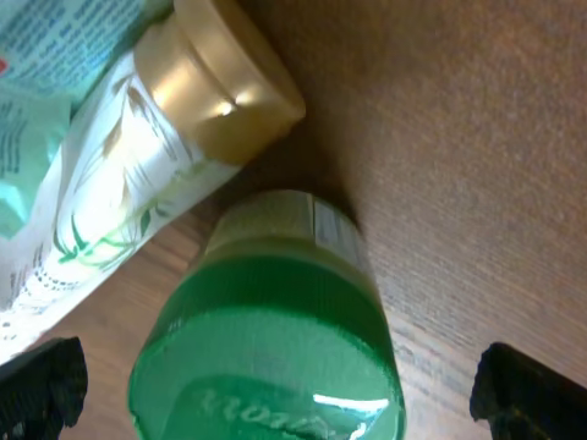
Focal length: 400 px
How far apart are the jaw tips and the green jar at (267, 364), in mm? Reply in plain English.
Straight-line range from the fingertips to the green jar at (267, 364): 7 millimeters.

